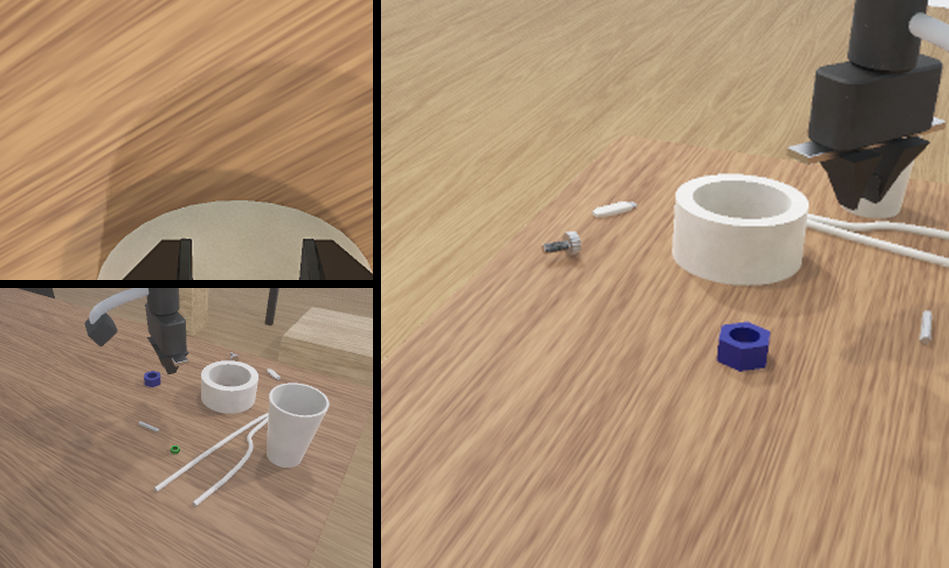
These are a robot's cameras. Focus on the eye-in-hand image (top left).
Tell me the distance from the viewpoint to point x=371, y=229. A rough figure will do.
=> Somewhere near 22 cm.
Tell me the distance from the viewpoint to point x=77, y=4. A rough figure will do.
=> Somewhere near 18 cm.
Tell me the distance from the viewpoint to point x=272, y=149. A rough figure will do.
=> Somewhere near 20 cm.
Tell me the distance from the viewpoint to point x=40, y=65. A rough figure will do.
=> Somewhere near 19 cm.
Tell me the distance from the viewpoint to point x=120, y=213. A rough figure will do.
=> Somewhere near 22 cm.
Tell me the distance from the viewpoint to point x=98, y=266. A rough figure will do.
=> Somewhere near 24 cm.
